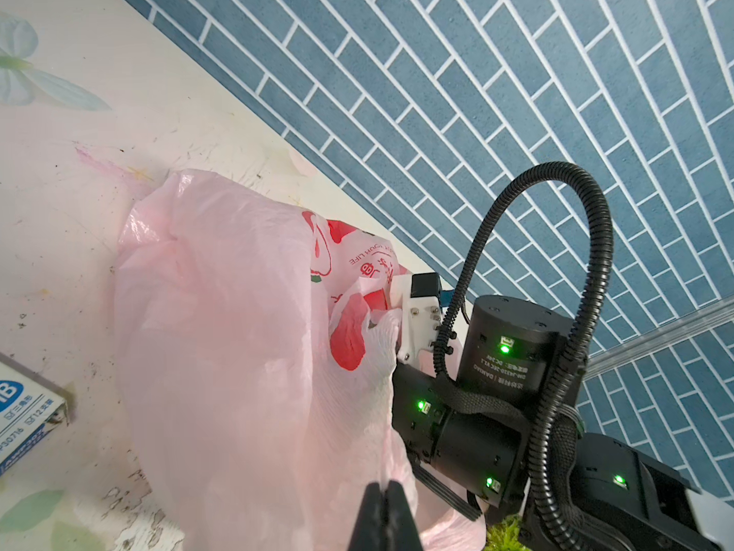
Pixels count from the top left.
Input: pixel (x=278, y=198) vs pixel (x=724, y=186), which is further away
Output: pixel (x=724, y=186)
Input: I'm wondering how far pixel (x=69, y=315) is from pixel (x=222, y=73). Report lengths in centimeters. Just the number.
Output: 43.1
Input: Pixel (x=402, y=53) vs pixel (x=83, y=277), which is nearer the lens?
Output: pixel (x=83, y=277)
